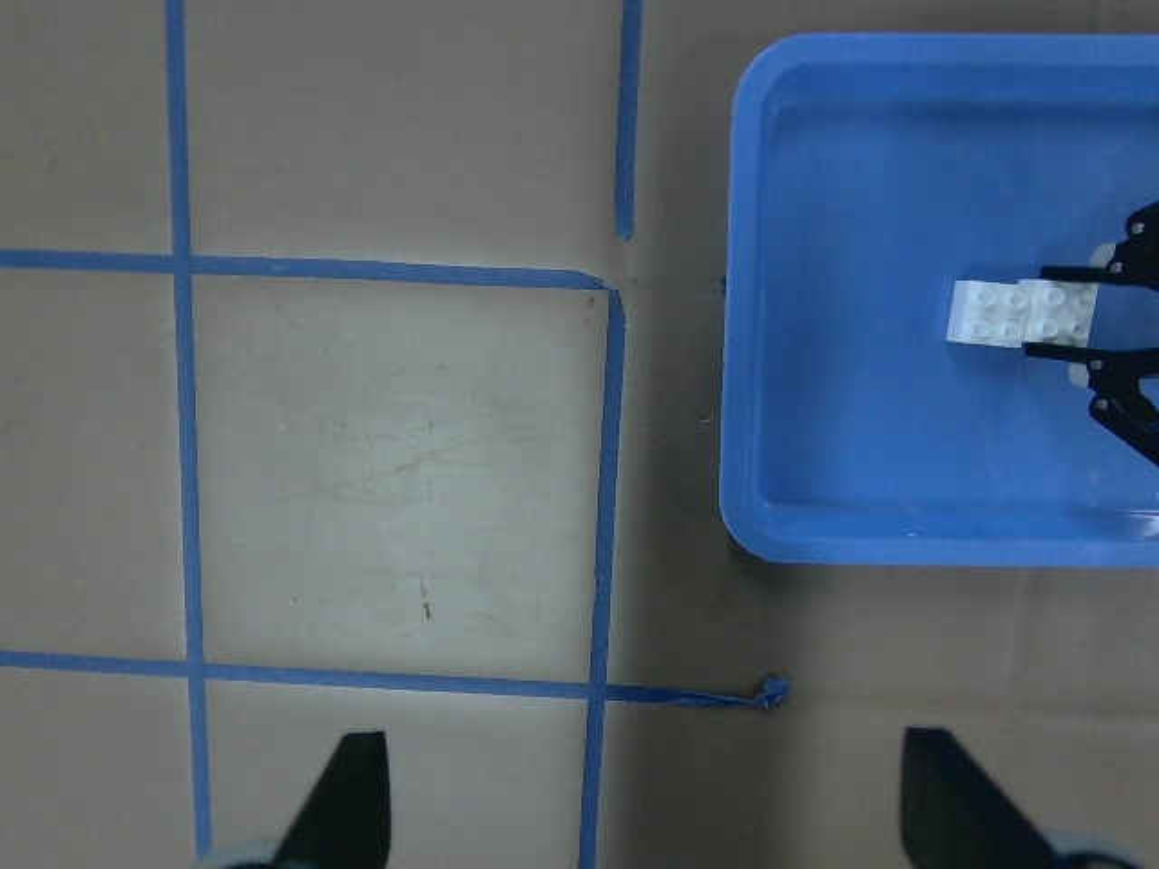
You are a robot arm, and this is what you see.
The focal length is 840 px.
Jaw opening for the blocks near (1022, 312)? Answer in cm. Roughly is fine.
3 centimeters
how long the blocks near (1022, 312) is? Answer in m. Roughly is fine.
0.07 meters
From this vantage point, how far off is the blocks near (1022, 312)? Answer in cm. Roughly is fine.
43 centimeters
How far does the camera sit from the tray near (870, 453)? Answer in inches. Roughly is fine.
18 inches
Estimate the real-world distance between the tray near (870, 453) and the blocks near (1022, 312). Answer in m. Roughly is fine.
0.11 meters
